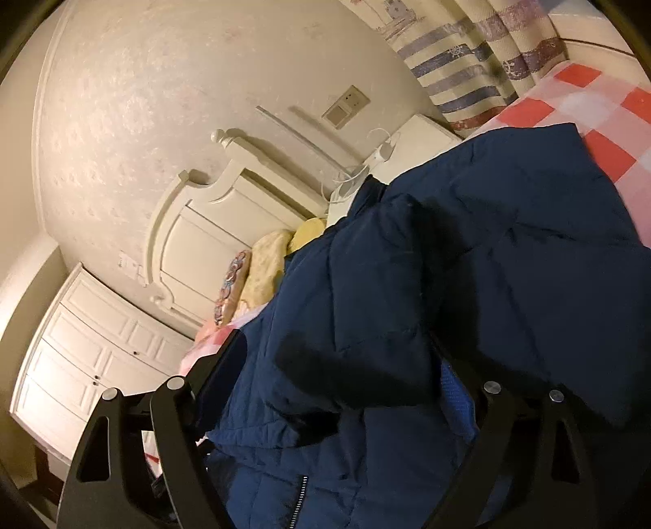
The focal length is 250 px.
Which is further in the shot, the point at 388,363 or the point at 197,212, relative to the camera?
the point at 197,212

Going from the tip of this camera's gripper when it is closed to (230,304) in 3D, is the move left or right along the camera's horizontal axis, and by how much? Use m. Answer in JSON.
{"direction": "left", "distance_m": 0.396}

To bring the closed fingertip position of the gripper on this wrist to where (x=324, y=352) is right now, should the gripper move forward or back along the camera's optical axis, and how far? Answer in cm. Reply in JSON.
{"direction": "back", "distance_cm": 2.2}

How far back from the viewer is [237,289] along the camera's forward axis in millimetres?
982

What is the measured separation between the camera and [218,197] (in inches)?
40.69

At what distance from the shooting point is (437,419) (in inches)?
3.27

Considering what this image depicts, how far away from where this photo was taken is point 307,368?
0.108 m

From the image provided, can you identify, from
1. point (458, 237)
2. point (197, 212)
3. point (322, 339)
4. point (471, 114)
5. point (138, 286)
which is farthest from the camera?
point (138, 286)

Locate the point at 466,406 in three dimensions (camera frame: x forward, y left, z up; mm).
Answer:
(61, -43, -43)

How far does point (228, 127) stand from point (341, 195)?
553 millimetres

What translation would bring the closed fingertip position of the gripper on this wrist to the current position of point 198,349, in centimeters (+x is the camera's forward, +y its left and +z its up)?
(46.6, 35.2, -18.3)

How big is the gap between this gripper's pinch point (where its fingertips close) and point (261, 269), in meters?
0.895

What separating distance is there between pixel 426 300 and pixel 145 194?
148.6 cm

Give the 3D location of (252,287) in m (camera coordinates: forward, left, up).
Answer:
(0.942, 0.290, -0.070)

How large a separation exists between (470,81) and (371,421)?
2.250 ft

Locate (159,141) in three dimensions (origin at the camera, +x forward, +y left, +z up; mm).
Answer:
(877, 789, 600)

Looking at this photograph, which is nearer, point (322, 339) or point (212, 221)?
point (322, 339)

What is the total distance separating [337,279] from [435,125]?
72.2 centimetres

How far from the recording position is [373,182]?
0.290 m

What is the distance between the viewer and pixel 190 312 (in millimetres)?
1734

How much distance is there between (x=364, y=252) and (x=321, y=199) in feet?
3.142

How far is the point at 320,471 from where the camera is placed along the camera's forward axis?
0.128 meters

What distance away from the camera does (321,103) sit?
0.783 meters

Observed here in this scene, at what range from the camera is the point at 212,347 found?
20.98 inches

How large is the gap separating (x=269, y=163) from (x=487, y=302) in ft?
3.205

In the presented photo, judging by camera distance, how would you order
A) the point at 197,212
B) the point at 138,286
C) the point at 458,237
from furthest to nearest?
1. the point at 138,286
2. the point at 197,212
3. the point at 458,237

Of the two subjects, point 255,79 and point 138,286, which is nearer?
point 255,79
